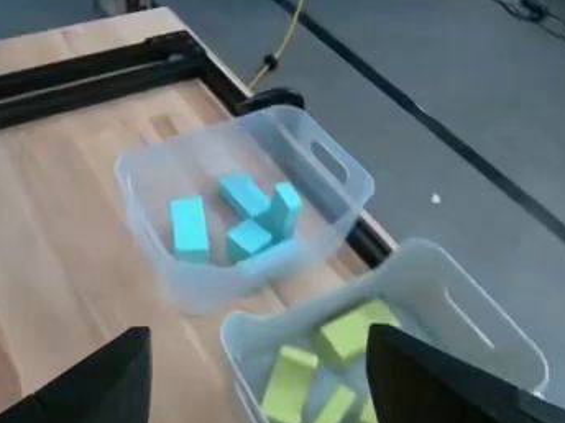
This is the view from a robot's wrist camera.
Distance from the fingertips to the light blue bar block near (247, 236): 36.4 centimetres.
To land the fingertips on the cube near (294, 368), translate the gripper 4.8 centimetres right, 16.4 centimetres down and 24.9 centimetres forward.
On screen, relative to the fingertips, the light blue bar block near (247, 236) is higher.
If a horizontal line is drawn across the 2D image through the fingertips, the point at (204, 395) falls below it.
